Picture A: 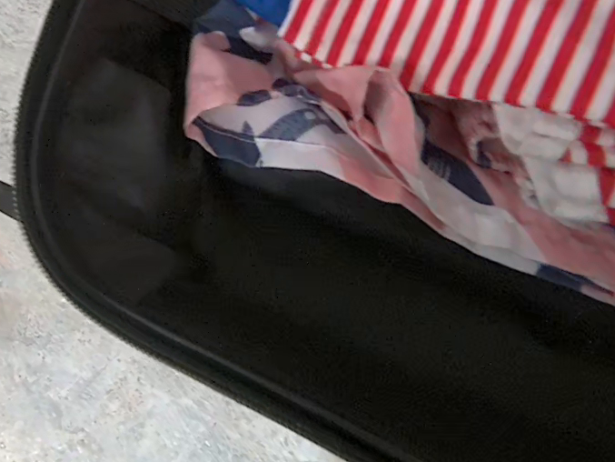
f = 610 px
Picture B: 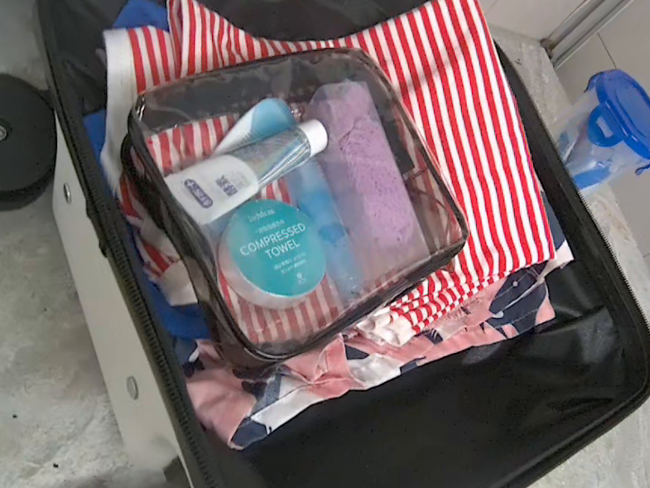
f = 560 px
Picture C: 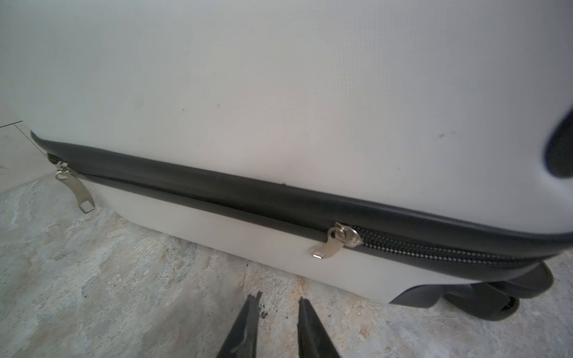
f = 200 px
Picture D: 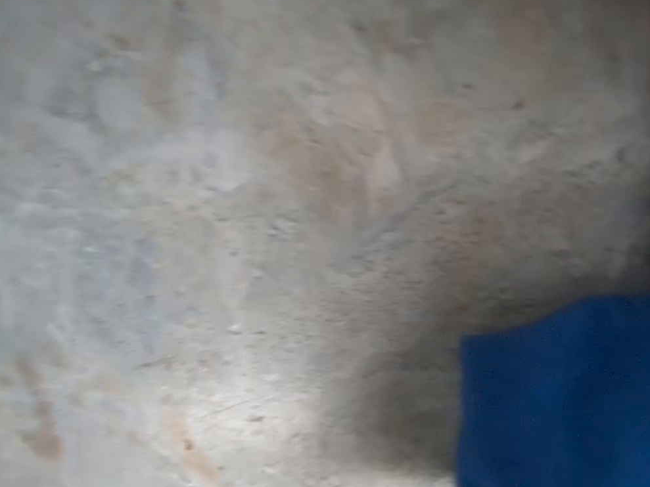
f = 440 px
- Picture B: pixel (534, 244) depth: 0.383 meters
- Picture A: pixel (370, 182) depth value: 0.250 meters
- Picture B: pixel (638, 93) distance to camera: 0.480 meters
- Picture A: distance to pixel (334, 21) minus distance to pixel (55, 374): -0.058 meters
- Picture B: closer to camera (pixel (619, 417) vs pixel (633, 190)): pixel (619, 417)
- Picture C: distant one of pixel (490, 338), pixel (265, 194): pixel (490, 338)
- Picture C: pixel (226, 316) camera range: 0.175 meters
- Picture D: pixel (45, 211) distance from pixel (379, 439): 0.111 meters
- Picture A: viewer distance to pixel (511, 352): 0.284 meters
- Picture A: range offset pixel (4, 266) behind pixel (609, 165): 0.069 meters
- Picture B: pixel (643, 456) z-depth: 0.515 meters
